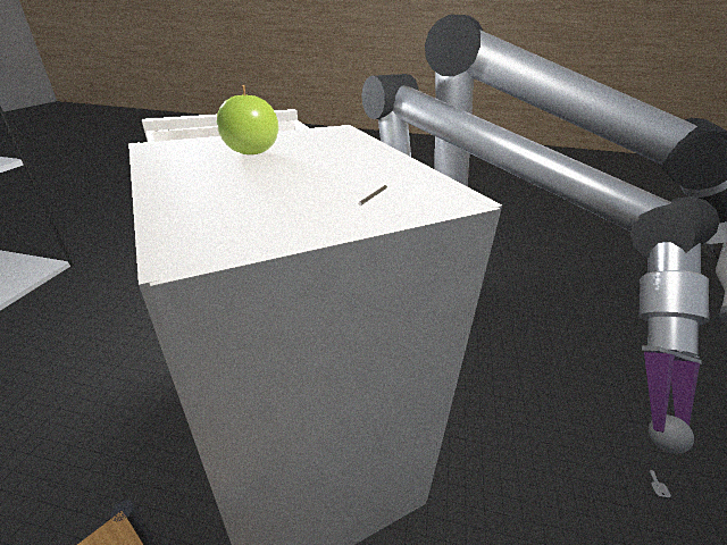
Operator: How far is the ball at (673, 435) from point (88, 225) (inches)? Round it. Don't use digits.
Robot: Sixty-seven inches.
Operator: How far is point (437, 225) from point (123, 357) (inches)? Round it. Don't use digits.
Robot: Thirty-four inches.
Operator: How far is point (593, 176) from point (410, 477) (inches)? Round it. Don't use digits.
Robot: Twenty inches.
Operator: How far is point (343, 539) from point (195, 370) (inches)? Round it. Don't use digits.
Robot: Seventeen inches.
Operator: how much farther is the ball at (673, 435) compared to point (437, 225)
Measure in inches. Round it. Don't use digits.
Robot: Five inches.
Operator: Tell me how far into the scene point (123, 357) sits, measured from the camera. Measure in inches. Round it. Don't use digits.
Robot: Thirty-five inches.
